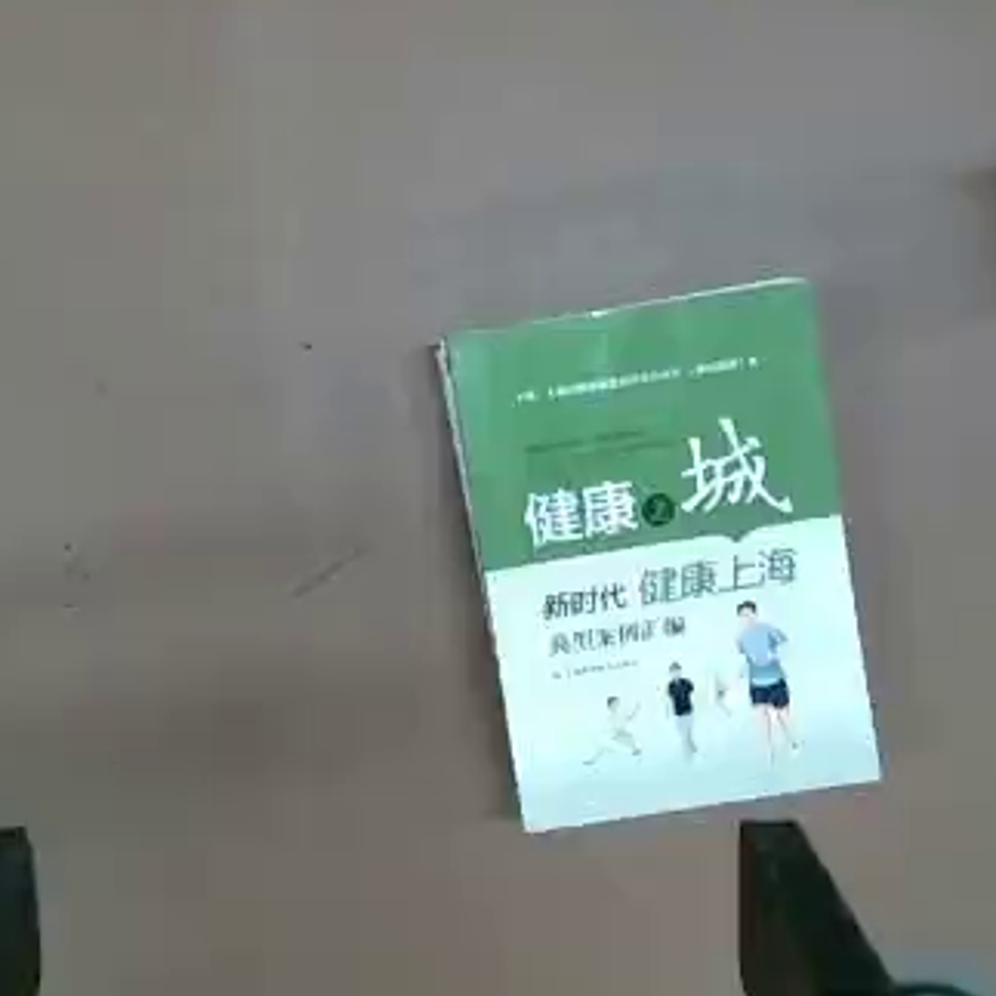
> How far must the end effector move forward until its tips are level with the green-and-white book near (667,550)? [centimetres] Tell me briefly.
That'd be 40.4 cm.
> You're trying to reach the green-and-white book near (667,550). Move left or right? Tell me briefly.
Hmm, right.
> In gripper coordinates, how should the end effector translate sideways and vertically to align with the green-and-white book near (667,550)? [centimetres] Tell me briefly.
It's 10.3 cm right and 5.7 cm down.
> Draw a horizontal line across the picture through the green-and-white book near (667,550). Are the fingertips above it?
No.
